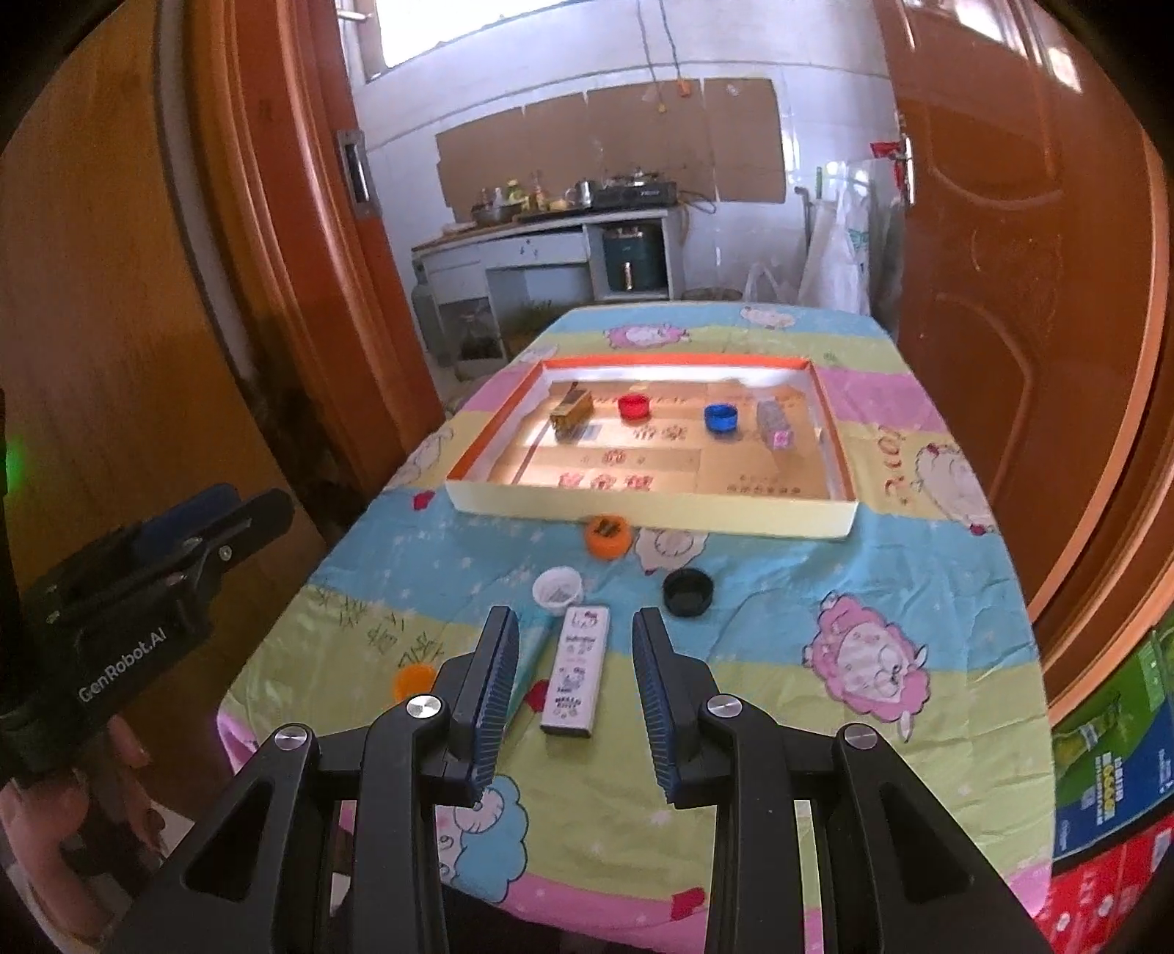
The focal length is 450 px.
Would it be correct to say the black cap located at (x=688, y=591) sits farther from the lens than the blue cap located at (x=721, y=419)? no
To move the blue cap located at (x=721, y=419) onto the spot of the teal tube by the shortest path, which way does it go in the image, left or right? left
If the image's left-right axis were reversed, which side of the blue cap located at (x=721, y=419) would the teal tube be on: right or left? right
